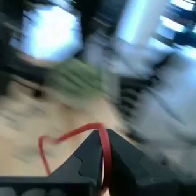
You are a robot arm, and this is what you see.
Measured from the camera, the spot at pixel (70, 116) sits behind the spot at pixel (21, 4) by 32.2 cm.
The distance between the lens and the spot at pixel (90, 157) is 7.2 cm.
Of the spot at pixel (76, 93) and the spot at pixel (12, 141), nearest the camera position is the spot at pixel (12, 141).
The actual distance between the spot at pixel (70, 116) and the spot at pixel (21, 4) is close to 37.0 cm.
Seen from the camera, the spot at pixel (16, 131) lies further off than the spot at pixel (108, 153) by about 40.1 cm.
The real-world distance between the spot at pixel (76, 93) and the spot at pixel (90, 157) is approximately 48.5 cm.
